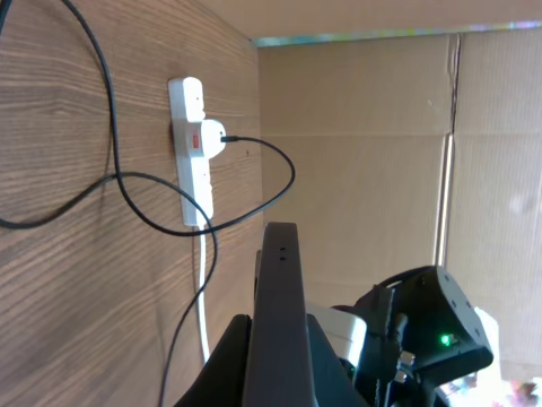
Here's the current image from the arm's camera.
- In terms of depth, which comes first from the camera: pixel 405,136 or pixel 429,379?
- pixel 429,379
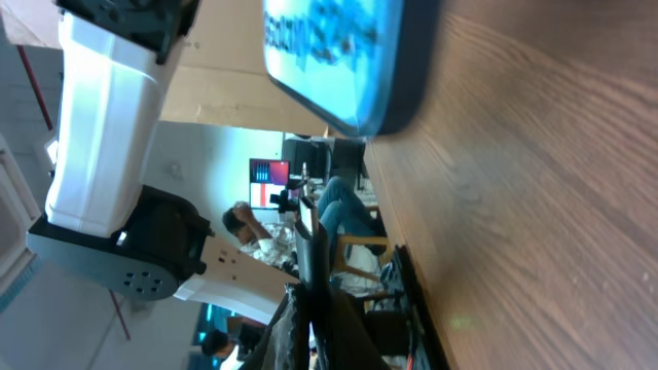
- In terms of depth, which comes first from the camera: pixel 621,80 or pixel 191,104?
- pixel 621,80
